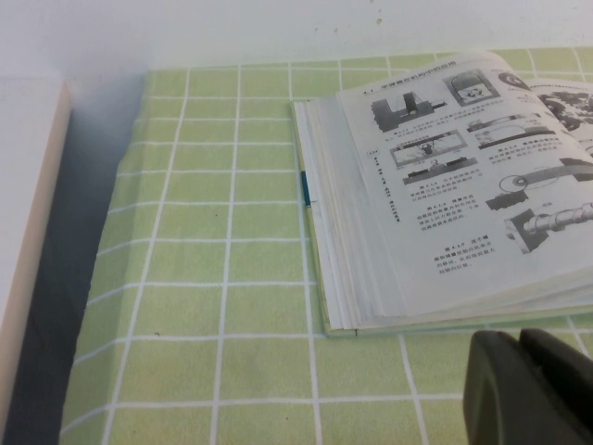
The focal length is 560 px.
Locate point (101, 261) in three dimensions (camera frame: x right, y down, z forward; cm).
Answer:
(-13.1, 2.2, 38.4)

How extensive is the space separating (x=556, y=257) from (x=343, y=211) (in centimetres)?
14.5

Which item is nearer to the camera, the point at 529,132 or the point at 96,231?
the point at 529,132

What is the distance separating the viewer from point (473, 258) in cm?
34.3

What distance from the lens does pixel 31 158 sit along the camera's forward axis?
0.497 meters

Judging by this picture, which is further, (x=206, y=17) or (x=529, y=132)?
(x=206, y=17)

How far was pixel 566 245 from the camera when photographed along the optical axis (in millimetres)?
329

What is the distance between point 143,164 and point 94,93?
0.201 meters

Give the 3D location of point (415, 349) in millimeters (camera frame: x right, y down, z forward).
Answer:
(69, 68, 318)

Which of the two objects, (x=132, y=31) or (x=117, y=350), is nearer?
(x=117, y=350)

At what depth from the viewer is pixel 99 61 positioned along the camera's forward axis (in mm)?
594

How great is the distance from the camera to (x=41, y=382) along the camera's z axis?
684 millimetres

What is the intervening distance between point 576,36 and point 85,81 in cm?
55.4

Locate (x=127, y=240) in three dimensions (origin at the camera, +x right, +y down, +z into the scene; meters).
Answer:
(-0.117, 0.008, 0.395)

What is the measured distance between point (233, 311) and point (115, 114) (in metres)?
0.387

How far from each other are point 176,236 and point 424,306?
17.8 centimetres

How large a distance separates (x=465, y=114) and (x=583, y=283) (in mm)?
182

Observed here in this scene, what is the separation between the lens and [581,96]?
0.530 meters

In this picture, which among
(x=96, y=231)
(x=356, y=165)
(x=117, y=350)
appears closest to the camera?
(x=117, y=350)

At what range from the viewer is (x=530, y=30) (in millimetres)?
633

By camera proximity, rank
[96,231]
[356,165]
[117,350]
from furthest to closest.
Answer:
1. [96,231]
2. [356,165]
3. [117,350]

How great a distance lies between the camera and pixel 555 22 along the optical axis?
63.1 cm

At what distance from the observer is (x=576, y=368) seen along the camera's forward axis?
9.2 centimetres
